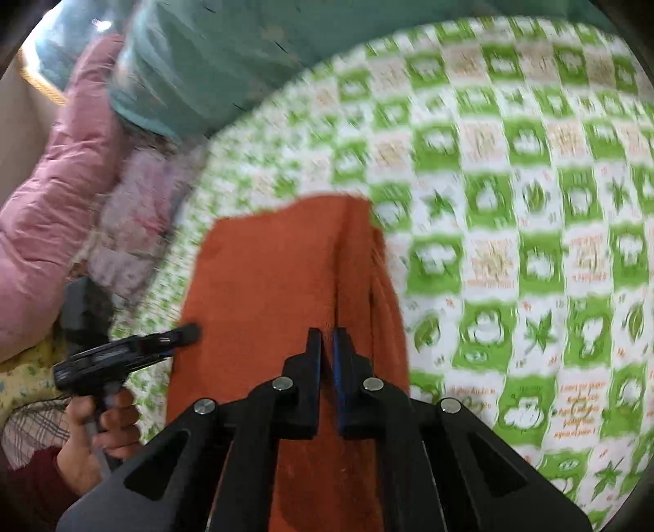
Q1. How far from the camera would you say the spot at [447, 350] is?
A1. ~5.4 inches

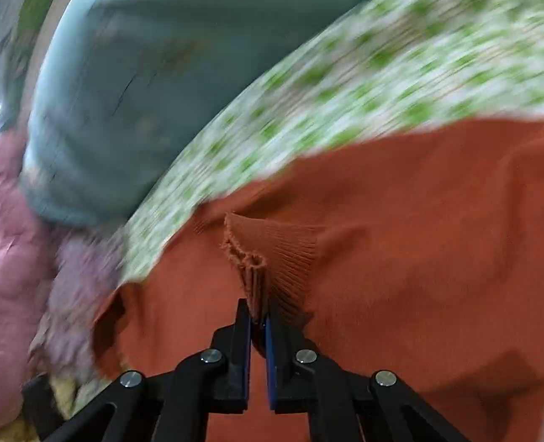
Q2. How far from the camera would you say the spot at [461, 172] is?
A2. ~6.0 inches

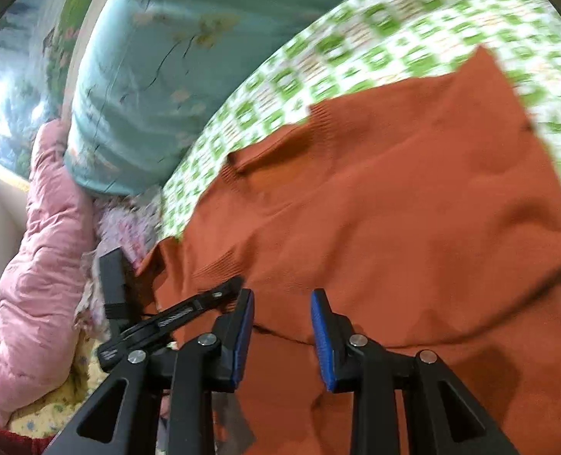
Q3. How far from the camera would you say the spot at [388, 62] is?
A3. ~7.9 inches

